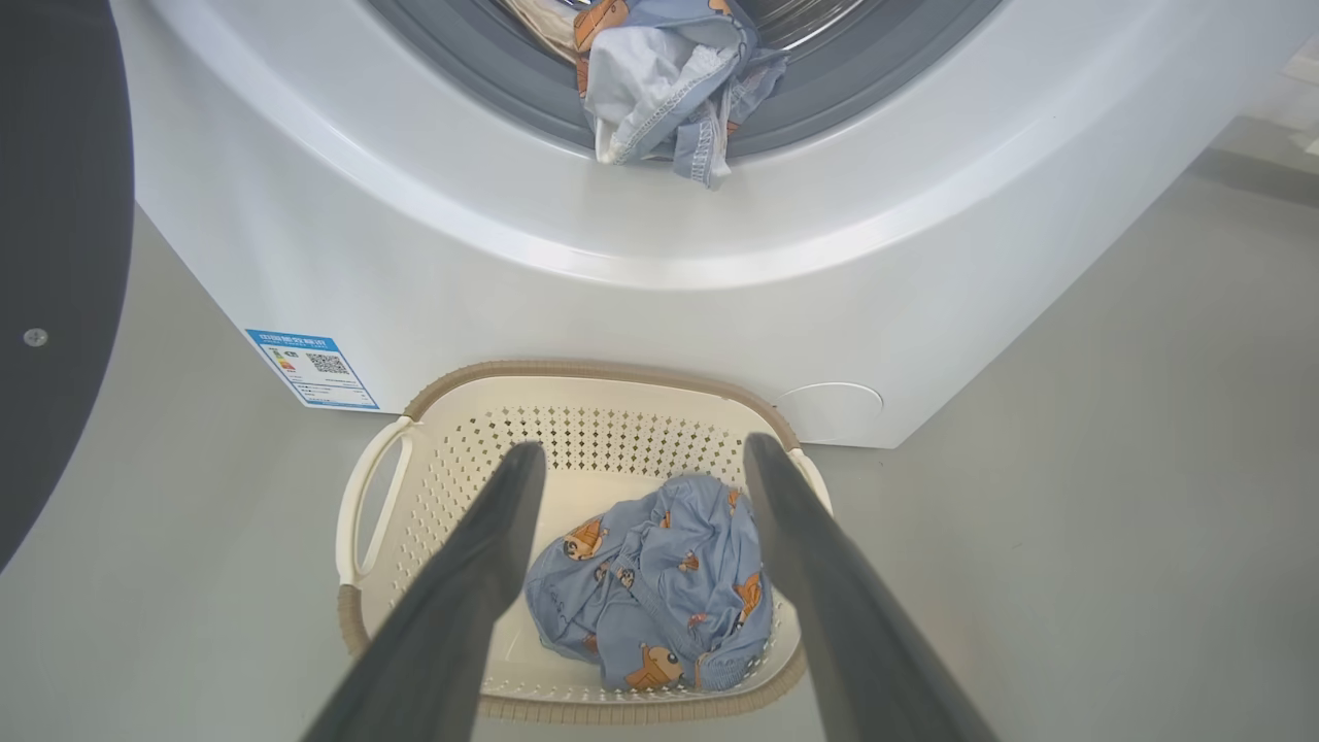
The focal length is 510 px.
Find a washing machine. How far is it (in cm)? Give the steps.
Location: (396, 217)
Edge pixels: (155, 223), (1129, 223)
Size in pixels = 1129 - 155 = 974 px
True size ~ 56.6 cm
Depth = focal length * true size / size in pixels = 510 * 56.6 / 974 = 29.6 cm
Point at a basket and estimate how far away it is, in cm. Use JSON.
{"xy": [634, 426], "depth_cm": 42.7}
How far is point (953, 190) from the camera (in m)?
0.272
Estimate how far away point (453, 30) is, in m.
0.240
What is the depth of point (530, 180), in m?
0.287
